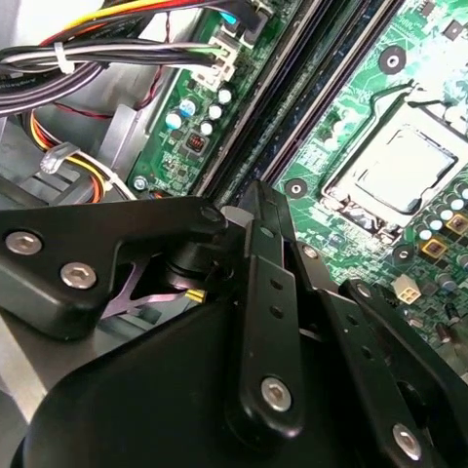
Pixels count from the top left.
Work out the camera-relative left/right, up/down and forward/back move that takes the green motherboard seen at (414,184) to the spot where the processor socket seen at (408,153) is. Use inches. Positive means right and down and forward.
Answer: -0.3, -0.6, -0.3
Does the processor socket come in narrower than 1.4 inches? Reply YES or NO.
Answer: NO
